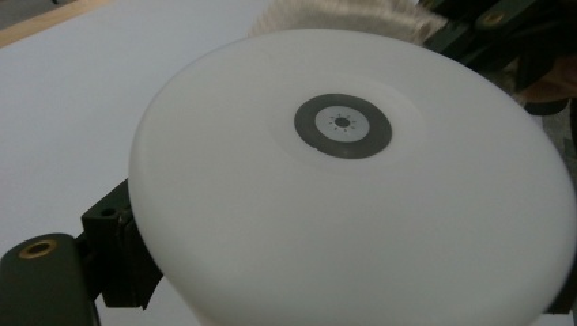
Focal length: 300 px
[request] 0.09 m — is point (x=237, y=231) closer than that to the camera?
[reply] Yes
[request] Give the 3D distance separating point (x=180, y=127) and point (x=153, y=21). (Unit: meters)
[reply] 0.35 m
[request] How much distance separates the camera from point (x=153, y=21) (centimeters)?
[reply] 35 cm
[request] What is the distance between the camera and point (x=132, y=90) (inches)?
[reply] 10 in
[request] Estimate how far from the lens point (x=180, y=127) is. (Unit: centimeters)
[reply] 7 cm
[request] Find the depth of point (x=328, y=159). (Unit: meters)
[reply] 0.06 m
